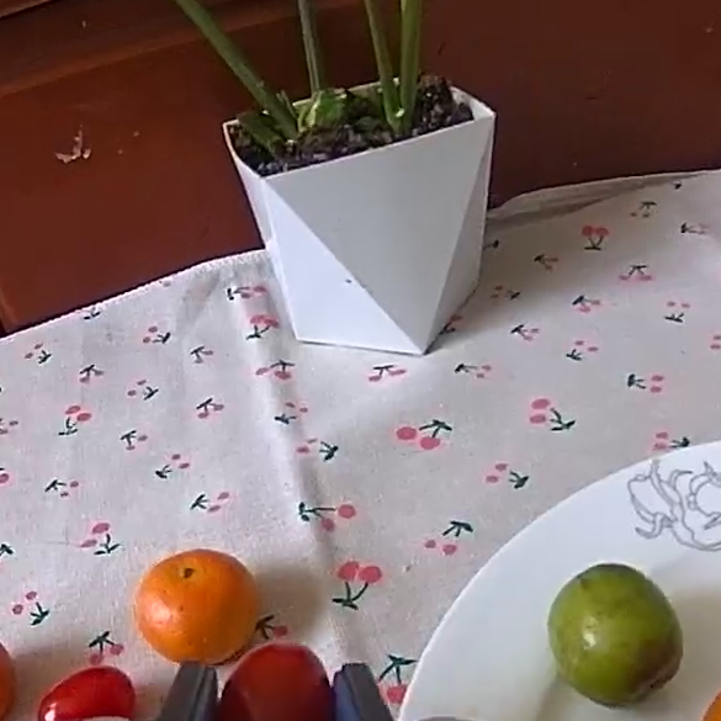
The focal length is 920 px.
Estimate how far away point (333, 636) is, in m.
0.245
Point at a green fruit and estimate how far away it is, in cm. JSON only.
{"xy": [613, 627], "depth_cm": 18.9}
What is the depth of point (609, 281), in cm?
35.5
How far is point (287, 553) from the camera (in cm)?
27.3
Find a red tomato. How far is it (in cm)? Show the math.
Position in the image: (93, 694)
Edge pixels: (42, 698), (134, 691)
Apparent size = sqrt((134 - 42)**2 + (698 - 691)**2) = 92 px
Actual size ~ 2.5 cm
Distance from the camera = focal length * actual size / apparent size = 920 * 2.5 / 92 = 25.0 cm
